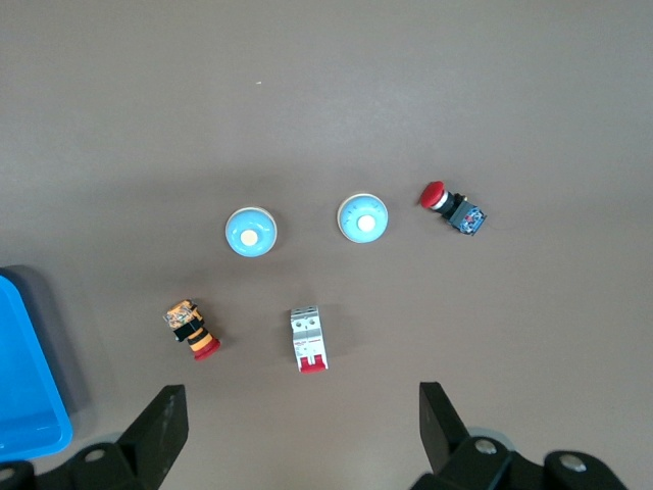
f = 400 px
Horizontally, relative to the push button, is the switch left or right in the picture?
left
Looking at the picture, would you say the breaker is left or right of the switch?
right
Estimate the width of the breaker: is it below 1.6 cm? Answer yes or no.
No.
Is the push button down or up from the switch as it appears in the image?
up
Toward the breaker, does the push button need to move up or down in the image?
down
